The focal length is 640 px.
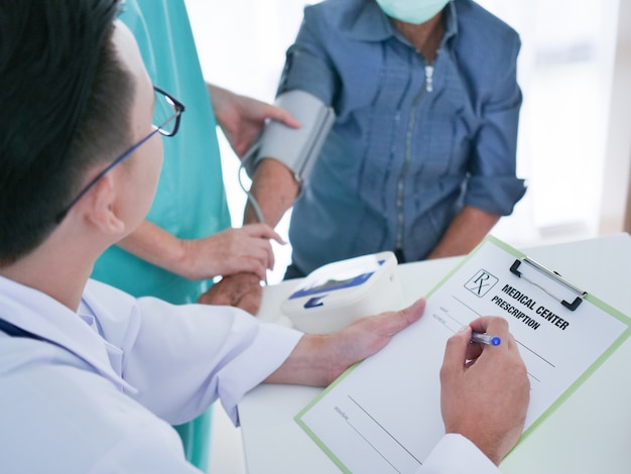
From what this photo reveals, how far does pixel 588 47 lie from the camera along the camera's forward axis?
1999 mm

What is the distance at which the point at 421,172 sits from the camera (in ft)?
4.42

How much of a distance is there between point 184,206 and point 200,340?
34 centimetres

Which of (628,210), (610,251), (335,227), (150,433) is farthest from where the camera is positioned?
(628,210)

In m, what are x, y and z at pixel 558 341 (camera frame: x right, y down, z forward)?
(0.27, 0.12, 0.72)

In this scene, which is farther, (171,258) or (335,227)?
(335,227)

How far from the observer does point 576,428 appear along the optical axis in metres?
0.77

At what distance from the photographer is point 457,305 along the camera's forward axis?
817 mm

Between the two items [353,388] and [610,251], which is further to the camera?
[610,251]

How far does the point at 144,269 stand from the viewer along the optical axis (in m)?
1.10

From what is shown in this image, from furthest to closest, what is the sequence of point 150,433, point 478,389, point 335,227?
point 335,227
point 478,389
point 150,433

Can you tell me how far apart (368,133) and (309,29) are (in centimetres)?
24

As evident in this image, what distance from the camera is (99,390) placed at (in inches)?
23.0

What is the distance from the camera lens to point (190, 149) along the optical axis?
112 centimetres

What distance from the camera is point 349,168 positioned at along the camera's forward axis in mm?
1372

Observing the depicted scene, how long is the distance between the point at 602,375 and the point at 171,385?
56 centimetres

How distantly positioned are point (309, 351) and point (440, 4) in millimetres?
706

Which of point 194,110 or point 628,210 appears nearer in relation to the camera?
point 194,110

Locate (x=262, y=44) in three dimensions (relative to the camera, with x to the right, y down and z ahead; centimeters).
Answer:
(-15, -54, 179)

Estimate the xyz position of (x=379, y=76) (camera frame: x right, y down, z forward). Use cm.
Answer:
(13, -32, 128)

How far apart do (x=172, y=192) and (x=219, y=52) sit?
81 centimetres

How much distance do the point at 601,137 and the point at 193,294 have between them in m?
1.51

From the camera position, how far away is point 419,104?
4.19 feet
